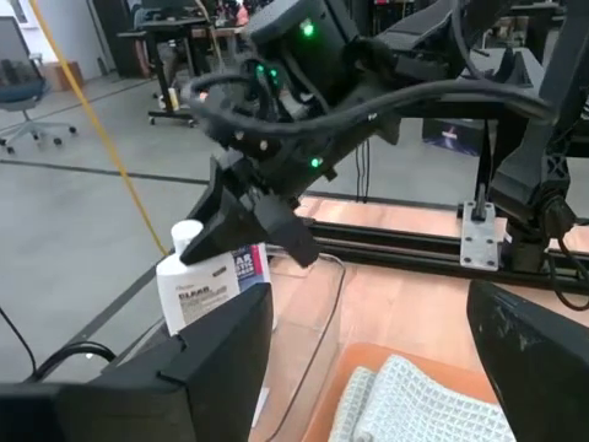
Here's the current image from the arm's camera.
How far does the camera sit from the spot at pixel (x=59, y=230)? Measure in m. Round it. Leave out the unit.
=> 2.60
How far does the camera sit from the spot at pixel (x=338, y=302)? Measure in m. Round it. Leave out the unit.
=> 0.52
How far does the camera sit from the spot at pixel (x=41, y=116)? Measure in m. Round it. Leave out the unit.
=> 4.60
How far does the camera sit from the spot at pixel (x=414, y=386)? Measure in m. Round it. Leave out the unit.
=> 0.31
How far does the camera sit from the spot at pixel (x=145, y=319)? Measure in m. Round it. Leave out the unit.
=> 1.81
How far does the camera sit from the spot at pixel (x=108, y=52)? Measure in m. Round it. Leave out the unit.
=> 5.67
